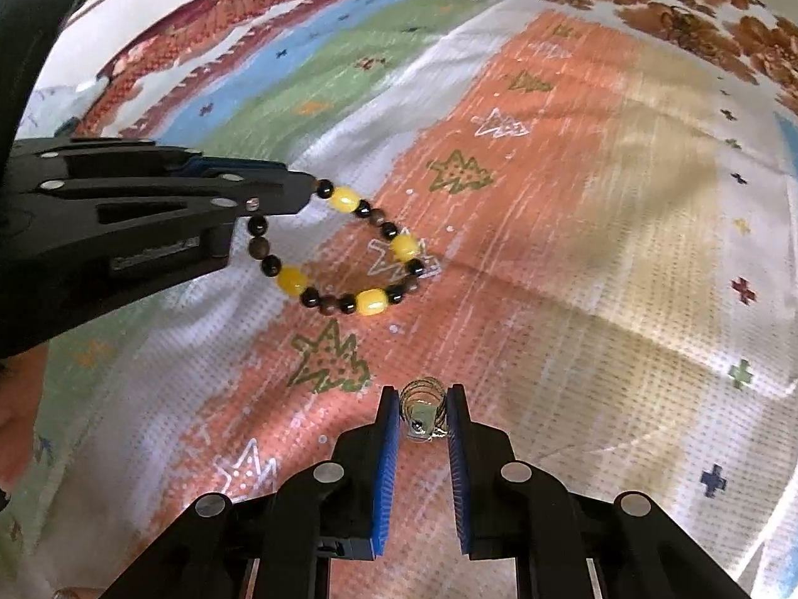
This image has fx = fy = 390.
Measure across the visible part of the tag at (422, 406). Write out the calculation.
Actual size ≈ 2.2 cm
Opposite edges: (422, 377), (423, 441)
Apparent size = √((423 - 422)² + (441 - 377)²) = 64 px
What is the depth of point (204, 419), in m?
0.16
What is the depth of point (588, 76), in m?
0.28
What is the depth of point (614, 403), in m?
0.15
